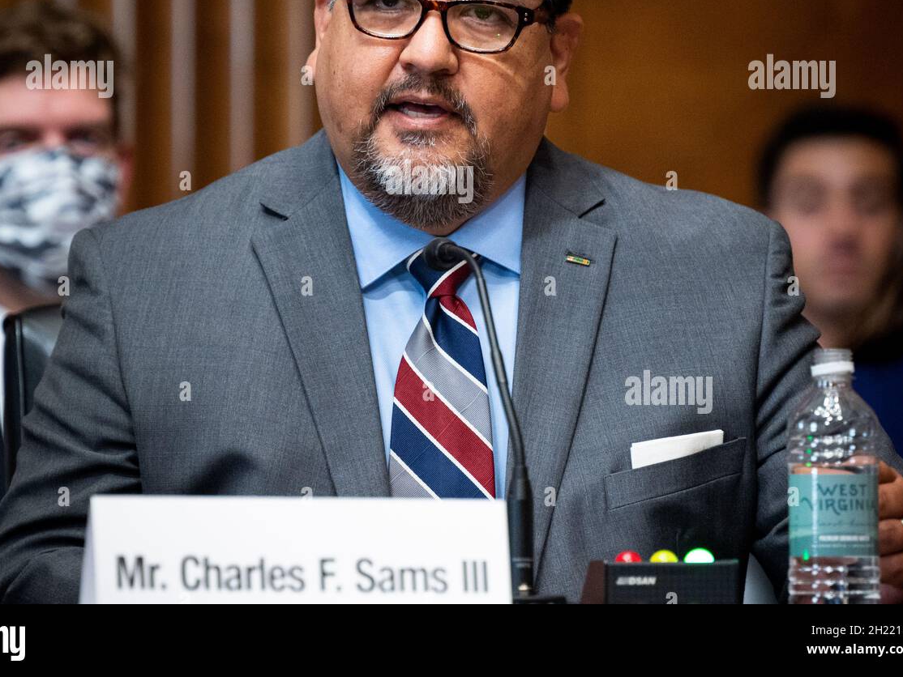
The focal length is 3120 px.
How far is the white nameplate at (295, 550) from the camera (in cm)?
213.6
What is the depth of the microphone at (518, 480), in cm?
226.1
